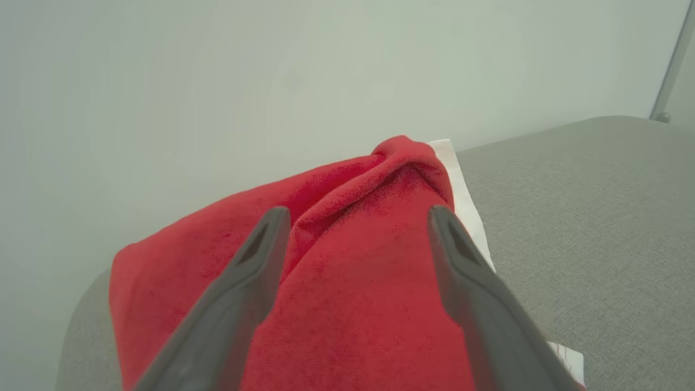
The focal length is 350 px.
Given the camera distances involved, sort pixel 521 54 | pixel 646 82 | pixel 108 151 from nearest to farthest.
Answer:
pixel 108 151 → pixel 521 54 → pixel 646 82

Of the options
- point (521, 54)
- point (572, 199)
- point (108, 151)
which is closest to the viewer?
point (572, 199)

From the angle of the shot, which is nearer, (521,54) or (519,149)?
(519,149)

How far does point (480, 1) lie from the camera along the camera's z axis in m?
0.52

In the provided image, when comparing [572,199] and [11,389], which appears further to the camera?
[11,389]

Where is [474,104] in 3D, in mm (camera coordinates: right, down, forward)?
(223, -161, 609)

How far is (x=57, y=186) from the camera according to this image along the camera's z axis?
0.40 meters

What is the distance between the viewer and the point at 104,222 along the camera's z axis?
438 millimetres

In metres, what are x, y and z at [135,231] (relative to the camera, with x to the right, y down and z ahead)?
(-0.269, 0.046, 0.459)

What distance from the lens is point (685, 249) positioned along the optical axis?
10.82 inches

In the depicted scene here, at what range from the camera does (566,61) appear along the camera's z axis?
2.172 ft

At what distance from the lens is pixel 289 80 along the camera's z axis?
45.9cm

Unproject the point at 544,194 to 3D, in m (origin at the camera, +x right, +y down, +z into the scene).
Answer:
(0.213, -0.002, 0.366)

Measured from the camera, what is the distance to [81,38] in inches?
13.93

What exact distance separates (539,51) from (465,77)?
0.18 metres

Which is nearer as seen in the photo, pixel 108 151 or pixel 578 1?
pixel 108 151

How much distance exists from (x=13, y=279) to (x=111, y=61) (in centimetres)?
28.5

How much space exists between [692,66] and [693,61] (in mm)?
11

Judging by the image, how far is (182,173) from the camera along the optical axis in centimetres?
45.3

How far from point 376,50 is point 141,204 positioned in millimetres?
364

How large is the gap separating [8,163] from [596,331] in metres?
0.55

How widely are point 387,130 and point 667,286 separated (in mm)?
398

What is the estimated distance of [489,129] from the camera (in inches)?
25.76
